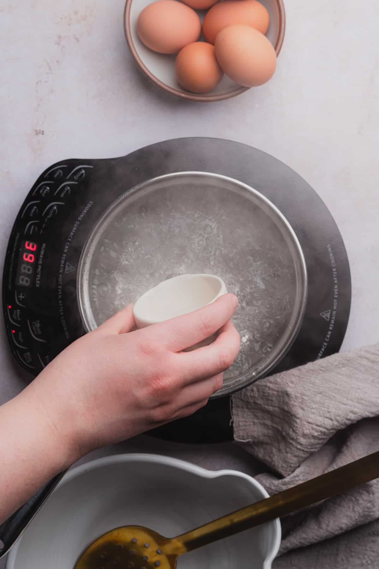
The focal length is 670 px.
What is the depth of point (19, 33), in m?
0.647
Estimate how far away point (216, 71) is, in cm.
59.0
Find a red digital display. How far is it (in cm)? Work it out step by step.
Location: (26, 263)
Edge pixels: (22, 285), (30, 241)
Apparent size = √((30 - 22)² + (285 - 241)²) = 45 px
Real size ≈ 3.9 cm
Depth = focal length · real size / apparent size = 670 · 3.9 / 45 = 58.1 cm
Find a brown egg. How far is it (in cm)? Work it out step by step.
Location: (245, 55)
Edge pixels: (221, 31), (268, 78)
Apparent size = √((268 - 221)² + (78 - 31)²) = 66 px
Real size ≈ 5.7 cm
Depth = focal length · real size / apparent size = 670 · 5.7 / 66 = 57.9 cm
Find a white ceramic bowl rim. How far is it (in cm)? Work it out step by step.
Location: (166, 284)
Edge pixels: (133, 309), (221, 279)
Apparent size = √((221 - 133)² + (309 - 279)²) = 93 px
Real size ≈ 6.8 cm
Depth = focal length · real size / apparent size = 670 · 6.8 / 93 = 49.0 cm
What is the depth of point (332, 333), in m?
0.592
